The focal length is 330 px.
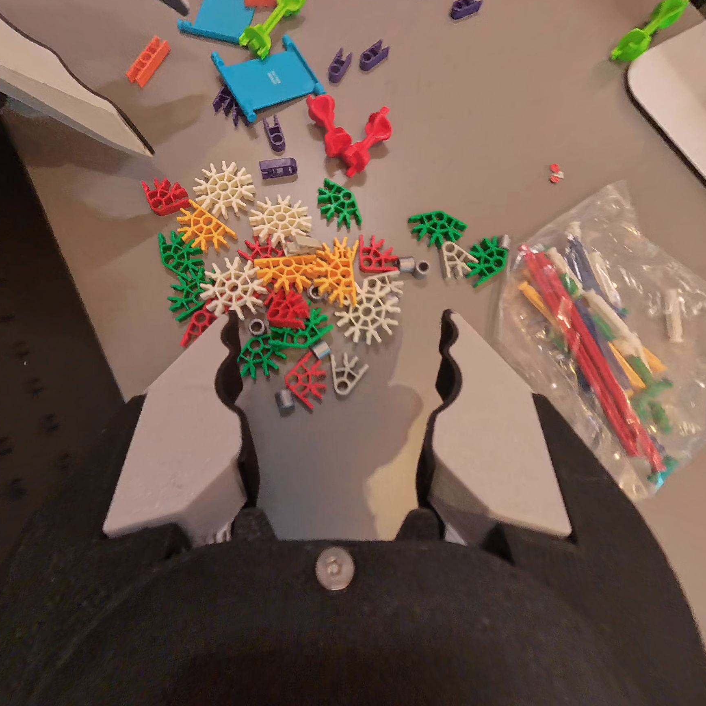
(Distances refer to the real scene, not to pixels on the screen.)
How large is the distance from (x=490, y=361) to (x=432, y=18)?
29.0 cm

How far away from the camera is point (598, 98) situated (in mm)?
240

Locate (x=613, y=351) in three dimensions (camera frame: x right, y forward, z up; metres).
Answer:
(0.147, 0.193, 0.001)

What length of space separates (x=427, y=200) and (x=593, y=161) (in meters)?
0.123

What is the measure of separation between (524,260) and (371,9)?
0.731 feet

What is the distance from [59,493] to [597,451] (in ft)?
0.749

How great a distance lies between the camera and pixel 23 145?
20.0cm

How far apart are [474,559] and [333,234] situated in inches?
7.57

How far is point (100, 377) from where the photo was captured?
0.175 meters

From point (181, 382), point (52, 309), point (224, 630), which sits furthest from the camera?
point (52, 309)

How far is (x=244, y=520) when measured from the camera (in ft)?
0.192

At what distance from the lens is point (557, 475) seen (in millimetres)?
70

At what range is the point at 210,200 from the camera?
19.9 cm

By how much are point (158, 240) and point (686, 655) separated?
25.1 centimetres

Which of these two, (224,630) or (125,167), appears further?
(125,167)

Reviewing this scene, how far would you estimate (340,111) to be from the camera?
0.223 metres

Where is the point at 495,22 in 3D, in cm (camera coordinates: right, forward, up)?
(10.7, 24.4, 25.1)

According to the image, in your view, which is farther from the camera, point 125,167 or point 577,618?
point 125,167

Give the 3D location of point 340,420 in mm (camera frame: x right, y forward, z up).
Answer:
(-8, 191, -39)

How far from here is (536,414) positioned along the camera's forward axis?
3.33 inches

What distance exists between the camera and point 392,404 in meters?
0.195

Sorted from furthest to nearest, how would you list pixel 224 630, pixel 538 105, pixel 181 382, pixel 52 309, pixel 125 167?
pixel 538 105
pixel 125 167
pixel 52 309
pixel 181 382
pixel 224 630

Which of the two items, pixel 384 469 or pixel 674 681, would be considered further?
pixel 384 469
